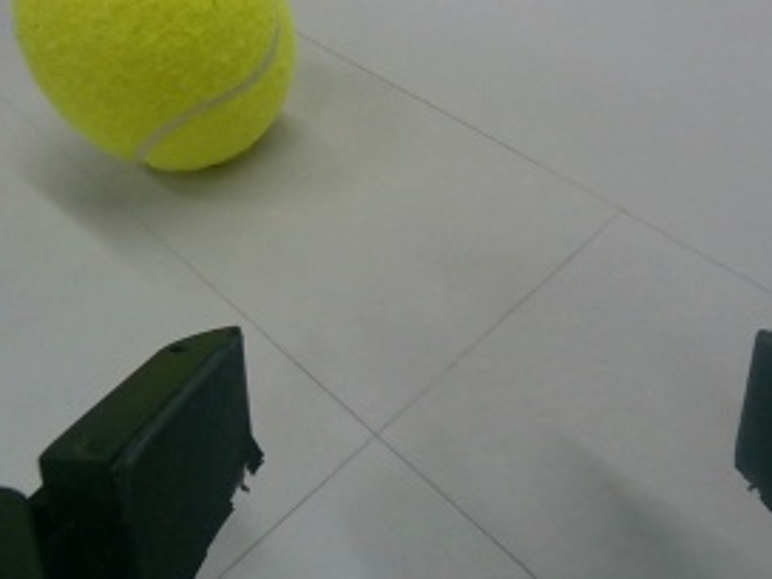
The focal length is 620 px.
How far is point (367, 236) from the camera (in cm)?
16.6
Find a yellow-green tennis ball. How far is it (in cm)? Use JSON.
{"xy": [163, 66], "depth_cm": 13.8}
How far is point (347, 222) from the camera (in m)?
0.169
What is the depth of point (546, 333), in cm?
14.7
